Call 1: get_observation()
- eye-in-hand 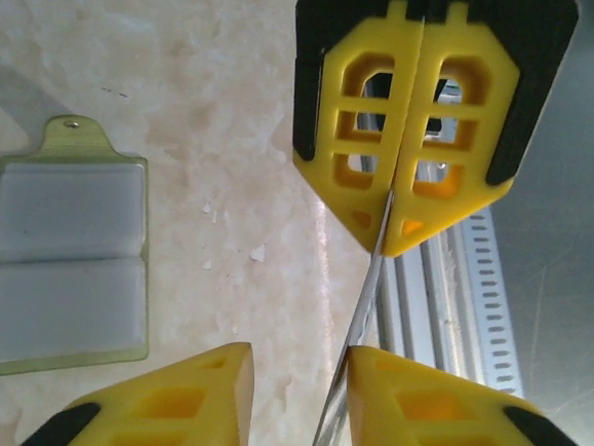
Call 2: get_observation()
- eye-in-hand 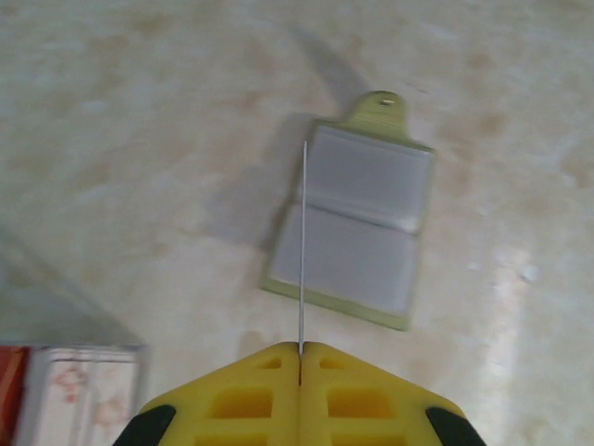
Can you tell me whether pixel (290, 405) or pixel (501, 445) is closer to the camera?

Pixel (290, 405)

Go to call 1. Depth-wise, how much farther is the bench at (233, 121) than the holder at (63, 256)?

2.9 in

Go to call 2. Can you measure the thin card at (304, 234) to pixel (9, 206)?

9.3 in

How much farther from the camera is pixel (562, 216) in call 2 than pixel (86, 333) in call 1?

1.7 in

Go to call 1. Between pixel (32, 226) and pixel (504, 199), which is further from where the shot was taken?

Pixel (504, 199)

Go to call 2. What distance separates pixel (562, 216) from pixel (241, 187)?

10.3 in

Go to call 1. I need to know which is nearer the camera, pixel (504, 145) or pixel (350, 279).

Pixel (504, 145)

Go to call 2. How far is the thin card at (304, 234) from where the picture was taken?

11.8 in

